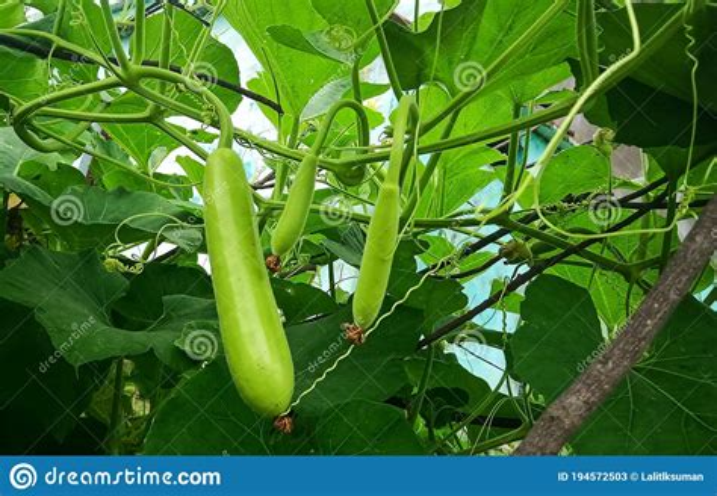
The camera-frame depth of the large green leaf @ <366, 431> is seven feet.
